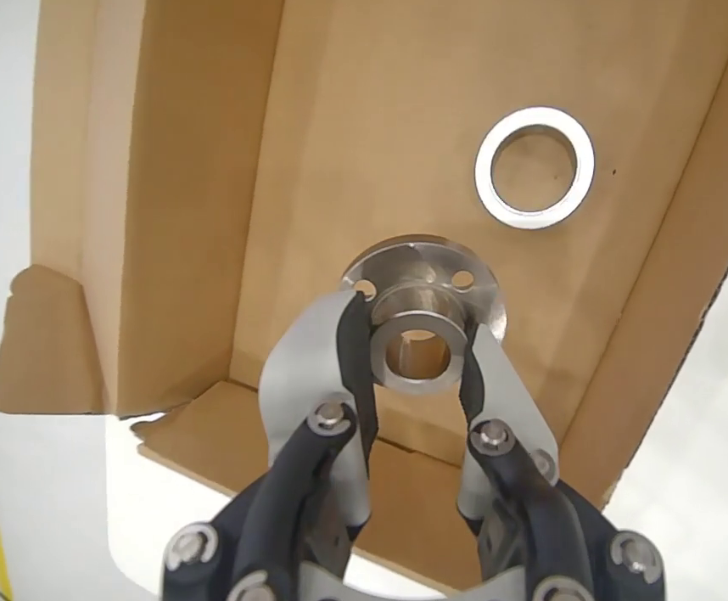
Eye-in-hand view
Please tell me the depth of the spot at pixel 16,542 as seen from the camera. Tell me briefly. It's roughly 184.4 centimeters from the lens.
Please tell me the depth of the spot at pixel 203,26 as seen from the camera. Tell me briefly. Approximately 18.8 centimeters.
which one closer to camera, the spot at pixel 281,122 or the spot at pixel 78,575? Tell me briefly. The spot at pixel 281,122 is closer to the camera.
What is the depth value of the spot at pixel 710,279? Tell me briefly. About 11.5 centimeters from the camera.
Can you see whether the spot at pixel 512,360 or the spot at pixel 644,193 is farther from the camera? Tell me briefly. It's the spot at pixel 512,360.
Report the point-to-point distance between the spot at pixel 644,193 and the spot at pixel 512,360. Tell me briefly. approx 9.6 centimeters
